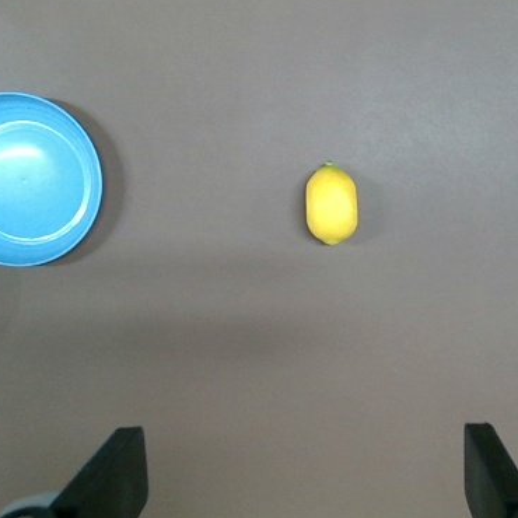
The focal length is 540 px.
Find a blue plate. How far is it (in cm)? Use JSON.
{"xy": [14, 178], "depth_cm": 62.5}
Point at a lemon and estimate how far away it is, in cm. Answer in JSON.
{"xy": [331, 203], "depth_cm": 58.6}
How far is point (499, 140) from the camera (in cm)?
64.0
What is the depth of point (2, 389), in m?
0.66
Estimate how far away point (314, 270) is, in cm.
65.1
